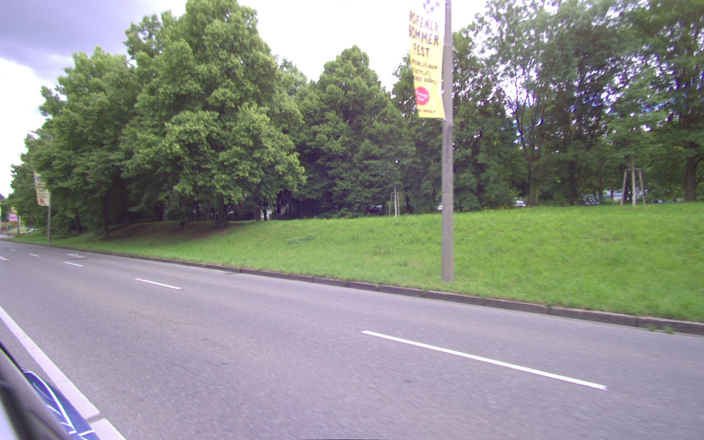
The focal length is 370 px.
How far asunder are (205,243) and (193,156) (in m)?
5.09

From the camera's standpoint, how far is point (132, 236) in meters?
33.9

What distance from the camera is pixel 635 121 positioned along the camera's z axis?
19.4 m

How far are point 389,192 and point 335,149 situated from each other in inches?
263

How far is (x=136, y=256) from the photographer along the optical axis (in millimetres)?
19979

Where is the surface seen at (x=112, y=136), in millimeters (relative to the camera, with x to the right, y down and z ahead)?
(-16794, -5739, 26197)

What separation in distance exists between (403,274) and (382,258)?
2.63m

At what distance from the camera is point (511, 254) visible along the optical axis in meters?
10.3

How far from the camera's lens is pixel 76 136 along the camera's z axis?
2992 cm

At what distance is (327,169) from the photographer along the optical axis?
37.7 metres

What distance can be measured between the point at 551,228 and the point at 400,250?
4823 millimetres

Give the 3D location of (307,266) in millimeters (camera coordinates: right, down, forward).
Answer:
(-1261, 1486, 11636)

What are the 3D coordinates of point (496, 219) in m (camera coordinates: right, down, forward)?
(5.52, 0.02, 13.50)

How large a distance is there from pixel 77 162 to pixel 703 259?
36653 millimetres

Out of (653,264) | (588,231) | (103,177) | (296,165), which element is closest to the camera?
(653,264)

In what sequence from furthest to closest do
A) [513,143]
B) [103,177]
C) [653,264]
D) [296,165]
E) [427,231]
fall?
1. [513,143]
2. [103,177]
3. [296,165]
4. [427,231]
5. [653,264]

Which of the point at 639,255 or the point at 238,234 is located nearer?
the point at 639,255

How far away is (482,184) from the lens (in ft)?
103

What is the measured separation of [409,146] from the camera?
35.5 metres

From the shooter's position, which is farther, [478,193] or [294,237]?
[478,193]

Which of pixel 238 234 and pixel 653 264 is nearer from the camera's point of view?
pixel 653 264

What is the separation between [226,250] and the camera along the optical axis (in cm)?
1846

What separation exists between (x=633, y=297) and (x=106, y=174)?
101 ft
